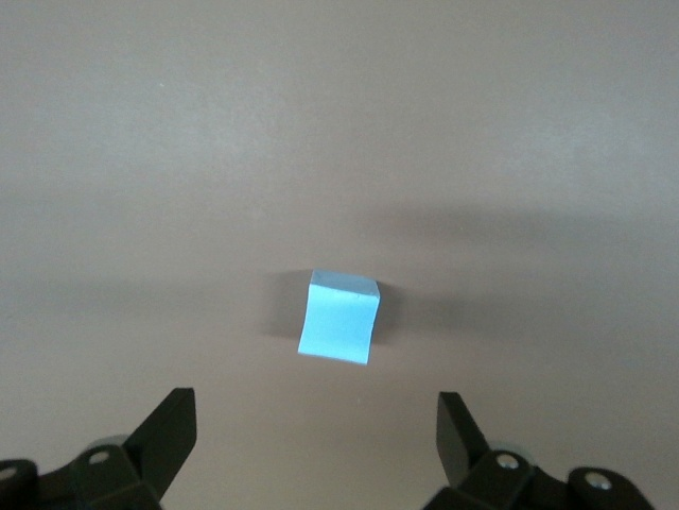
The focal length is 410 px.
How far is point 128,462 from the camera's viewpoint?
10.6 centimetres

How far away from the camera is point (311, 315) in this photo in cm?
33.5

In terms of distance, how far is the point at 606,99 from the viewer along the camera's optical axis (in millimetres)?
359

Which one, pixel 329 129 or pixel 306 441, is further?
pixel 306 441

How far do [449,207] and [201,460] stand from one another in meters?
0.357

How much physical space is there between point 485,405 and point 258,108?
35.8 cm

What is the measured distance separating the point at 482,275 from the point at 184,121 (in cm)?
30.6

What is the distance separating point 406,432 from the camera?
41.8 centimetres

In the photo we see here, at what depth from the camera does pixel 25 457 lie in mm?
423

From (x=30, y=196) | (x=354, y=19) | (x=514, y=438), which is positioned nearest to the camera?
(x=354, y=19)

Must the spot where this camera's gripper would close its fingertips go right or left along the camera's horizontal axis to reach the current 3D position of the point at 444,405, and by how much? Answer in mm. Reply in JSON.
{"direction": "right", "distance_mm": 45}

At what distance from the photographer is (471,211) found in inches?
14.87

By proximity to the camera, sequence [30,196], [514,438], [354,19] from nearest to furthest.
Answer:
[354,19]
[30,196]
[514,438]

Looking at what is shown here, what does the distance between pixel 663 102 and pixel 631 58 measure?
48 millimetres

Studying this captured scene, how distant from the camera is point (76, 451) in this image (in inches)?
16.62

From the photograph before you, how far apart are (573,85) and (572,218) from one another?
11.7 centimetres

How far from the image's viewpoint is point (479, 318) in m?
0.396

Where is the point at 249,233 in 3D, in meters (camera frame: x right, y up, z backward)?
(-0.086, 0.024, -0.381)

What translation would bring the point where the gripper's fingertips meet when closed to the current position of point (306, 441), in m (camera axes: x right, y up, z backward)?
(-0.027, -0.124, -0.255)

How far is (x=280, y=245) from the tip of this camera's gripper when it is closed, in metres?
0.236

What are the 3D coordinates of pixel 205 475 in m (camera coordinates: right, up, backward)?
(-0.144, -0.226, -0.427)

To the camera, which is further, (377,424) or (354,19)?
(377,424)

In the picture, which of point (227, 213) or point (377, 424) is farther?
point (377, 424)

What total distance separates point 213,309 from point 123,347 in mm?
100

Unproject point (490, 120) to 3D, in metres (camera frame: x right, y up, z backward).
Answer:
(0.131, 0.123, -0.363)

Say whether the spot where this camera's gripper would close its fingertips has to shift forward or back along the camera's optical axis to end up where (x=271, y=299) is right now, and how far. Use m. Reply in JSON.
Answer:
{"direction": "forward", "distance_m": 0.228}

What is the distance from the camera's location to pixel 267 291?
39.1cm
